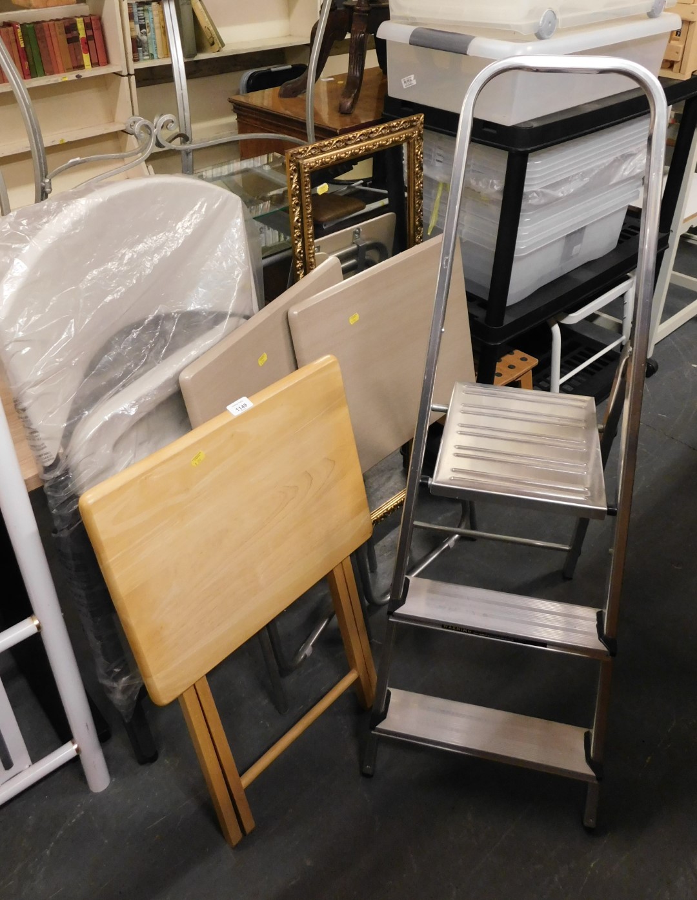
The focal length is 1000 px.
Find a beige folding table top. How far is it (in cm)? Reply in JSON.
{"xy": [387, 344], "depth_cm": 210.9}
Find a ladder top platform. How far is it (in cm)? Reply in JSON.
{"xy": [523, 451], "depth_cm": 179.7}
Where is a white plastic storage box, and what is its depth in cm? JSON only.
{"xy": [515, 91], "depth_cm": 204.1}
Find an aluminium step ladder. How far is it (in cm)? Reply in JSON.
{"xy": [524, 477], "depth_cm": 173.1}
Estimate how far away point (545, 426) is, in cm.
185.5
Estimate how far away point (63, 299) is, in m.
1.67
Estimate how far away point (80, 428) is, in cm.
167.0
